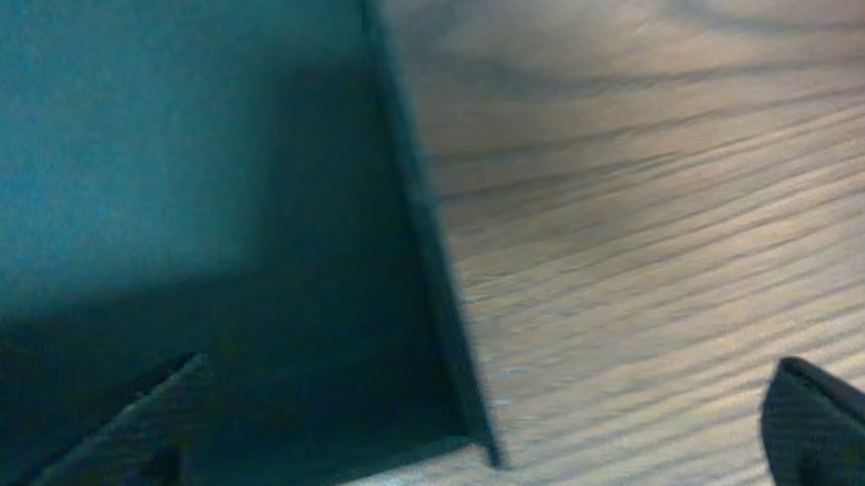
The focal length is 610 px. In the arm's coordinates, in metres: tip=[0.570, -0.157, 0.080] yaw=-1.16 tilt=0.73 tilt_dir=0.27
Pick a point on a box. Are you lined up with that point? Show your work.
Box: pixel (277, 305)
Going straight down, the gripper lands at: (447, 367)
Error right in the image ≈ -0.049 m
Error up in the image ≈ 0.017 m
Image right, in the arm's axes = (cos(yaw), sin(yaw)) = (cos(-1.16), sin(-1.16)) = (0.399, -0.917)
Image up, in the arm's axes = (-sin(yaw), cos(yaw)) = (0.917, 0.399)
Move = error right × image right + error up × image up = -0.049 × (0.399, -0.917) + 0.017 × (0.917, 0.399) = (-0.004, 0.052) m
New position = tip + move = (0.570, -0.157) + (-0.004, 0.052) = (0.566, -0.105) m
Length of the move = √((-0.004)² + 0.052²) = 0.052 m
Lined up (within 0.02 m)? 0.052 ≥ 0.02, so no
